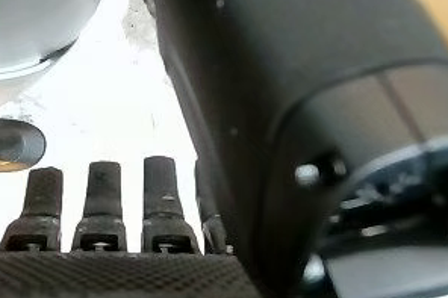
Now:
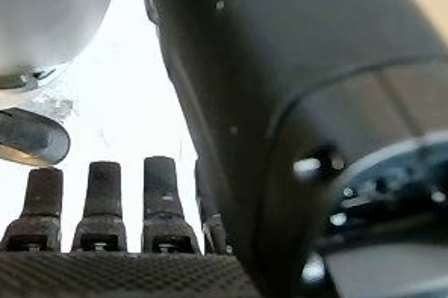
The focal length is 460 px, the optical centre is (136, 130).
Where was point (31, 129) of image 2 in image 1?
[3, 136]
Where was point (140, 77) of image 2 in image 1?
[97, 59]
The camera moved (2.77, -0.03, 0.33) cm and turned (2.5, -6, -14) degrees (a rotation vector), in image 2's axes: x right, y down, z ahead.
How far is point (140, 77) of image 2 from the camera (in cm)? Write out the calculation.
Same point in image 1: (97, 59)
Lens distortion: small
Without the rotation = (97, 59) rotated by (-2.5, 6, 14) degrees = (161, 78)
Parallax in x = 161 − 140 = 21 px
Pixels from centre = 161 − 136 = 25 px
Depth = (focal length × move right − pixels from centre × move ahead) / parallax = (460 × 2.77 − 25 × 0.33) / 21 = (1274.2 − 8.25) / 21 = 1265.95 / 21 = 60.3 cm
